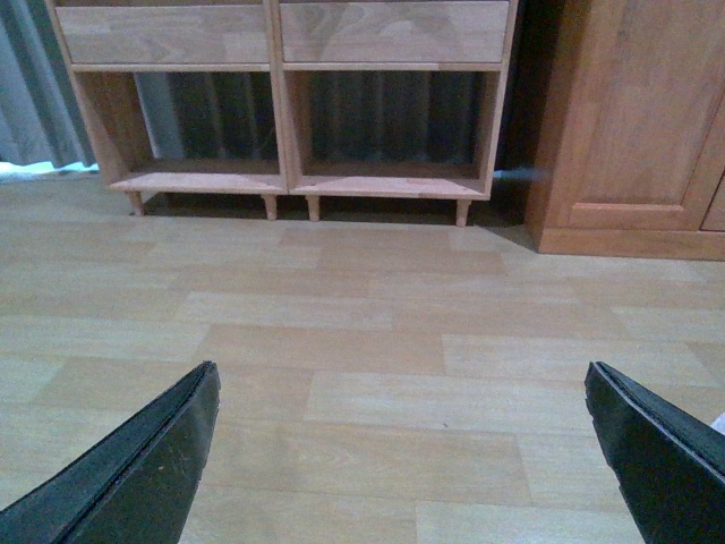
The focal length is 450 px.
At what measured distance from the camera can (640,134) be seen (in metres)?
1.047

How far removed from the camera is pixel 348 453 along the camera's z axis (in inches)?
27.25

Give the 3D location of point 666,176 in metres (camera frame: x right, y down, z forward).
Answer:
(0.744, -0.247, 1.094)

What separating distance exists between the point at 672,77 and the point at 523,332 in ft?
2.147

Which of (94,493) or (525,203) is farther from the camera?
(525,203)

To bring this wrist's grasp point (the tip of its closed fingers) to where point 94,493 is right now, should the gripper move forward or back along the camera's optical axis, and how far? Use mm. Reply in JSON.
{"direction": "back", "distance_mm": 37}

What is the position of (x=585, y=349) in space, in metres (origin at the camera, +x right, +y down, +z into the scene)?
(0.442, 0.144, 0.891)

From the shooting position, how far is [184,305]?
3.318 ft

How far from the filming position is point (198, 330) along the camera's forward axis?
0.942 m

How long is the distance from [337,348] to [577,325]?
0.509m

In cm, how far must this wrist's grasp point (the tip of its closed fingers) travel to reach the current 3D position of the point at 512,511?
62.5

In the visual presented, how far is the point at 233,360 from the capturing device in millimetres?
866

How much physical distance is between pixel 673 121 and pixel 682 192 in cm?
18.5

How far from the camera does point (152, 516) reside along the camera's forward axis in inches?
2.97

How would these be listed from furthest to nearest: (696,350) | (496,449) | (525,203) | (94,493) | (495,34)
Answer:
(525,203) > (495,34) > (696,350) > (496,449) > (94,493)

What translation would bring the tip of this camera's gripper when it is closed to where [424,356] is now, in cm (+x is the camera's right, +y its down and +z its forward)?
(11.2, 13.2, 77.7)

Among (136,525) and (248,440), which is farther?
(248,440)

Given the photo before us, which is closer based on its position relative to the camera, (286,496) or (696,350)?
(286,496)

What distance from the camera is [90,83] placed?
124.9 cm

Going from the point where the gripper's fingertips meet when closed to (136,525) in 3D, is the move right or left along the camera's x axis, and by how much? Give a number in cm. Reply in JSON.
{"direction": "left", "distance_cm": 4.4}

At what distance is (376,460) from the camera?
683mm

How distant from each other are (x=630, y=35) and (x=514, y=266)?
0.555m

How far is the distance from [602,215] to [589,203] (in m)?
0.047

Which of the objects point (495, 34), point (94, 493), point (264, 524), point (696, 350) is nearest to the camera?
point (94, 493)

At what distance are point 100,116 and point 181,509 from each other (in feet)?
4.922

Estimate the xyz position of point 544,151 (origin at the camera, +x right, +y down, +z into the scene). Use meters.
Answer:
(0.469, -0.325, 1.159)

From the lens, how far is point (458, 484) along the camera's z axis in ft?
2.124
